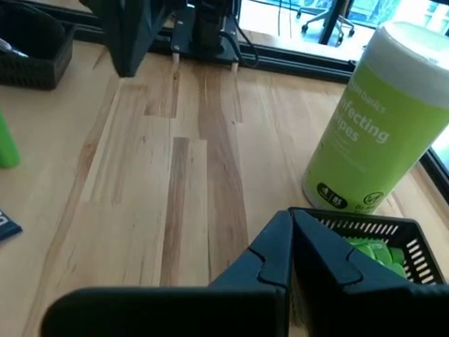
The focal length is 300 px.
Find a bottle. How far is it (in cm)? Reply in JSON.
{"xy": [419, 76], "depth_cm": 24.3}
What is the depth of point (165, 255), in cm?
29.5
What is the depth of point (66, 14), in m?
0.53
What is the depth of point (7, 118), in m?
0.36
